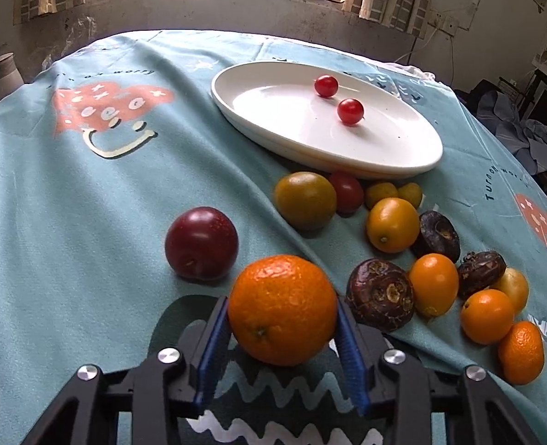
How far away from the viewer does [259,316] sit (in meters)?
0.097

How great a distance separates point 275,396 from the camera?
0.113 metres

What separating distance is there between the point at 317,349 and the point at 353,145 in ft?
0.724

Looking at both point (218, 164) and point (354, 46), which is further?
point (354, 46)

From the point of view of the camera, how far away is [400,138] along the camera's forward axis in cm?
30.5

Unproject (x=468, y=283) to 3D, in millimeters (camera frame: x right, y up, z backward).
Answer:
(133, -41, -156)

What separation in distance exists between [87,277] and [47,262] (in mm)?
33

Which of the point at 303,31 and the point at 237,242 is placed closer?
the point at 237,242

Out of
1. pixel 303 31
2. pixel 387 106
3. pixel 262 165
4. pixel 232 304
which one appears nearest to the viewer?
pixel 232 304

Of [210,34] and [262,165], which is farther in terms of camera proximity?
[210,34]

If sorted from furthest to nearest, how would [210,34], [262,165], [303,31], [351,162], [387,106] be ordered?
[303,31], [210,34], [387,106], [262,165], [351,162]

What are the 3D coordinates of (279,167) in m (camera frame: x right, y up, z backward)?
(0.005, 0.043, -0.218)

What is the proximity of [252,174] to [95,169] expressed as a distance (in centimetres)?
12.5

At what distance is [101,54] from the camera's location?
1.247 feet

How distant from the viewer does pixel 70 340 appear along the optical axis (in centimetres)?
10.6

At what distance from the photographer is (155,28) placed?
0.835 m

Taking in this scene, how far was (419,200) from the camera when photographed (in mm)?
214

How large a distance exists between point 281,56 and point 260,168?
15.23 inches

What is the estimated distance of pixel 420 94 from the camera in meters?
0.423

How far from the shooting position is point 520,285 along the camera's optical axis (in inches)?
5.65

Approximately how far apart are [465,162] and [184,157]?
0.338 meters

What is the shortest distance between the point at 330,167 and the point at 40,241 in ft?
0.691

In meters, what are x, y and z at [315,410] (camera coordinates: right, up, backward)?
(0.019, -0.088, -0.110)
